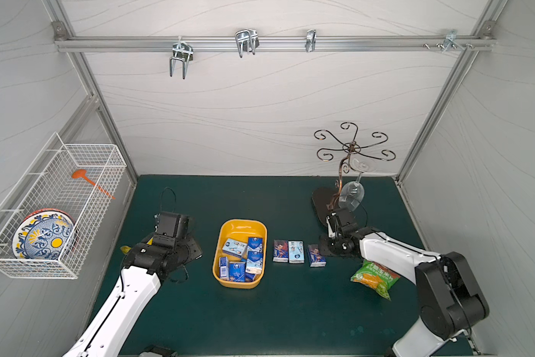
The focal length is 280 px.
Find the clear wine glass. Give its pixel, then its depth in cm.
(351, 196), 90.7 cm
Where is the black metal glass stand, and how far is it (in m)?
(325, 201), 1.115 m
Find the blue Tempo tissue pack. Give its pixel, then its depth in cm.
(236, 270), 90.0 cm
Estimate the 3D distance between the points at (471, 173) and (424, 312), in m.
0.59
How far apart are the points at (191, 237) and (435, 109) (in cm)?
95.0
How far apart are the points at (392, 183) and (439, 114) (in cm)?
33.4
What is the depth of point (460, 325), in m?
0.47
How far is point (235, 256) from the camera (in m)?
0.98
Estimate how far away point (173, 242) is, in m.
0.59
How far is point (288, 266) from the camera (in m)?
0.97
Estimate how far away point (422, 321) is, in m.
0.52
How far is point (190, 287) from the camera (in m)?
0.91
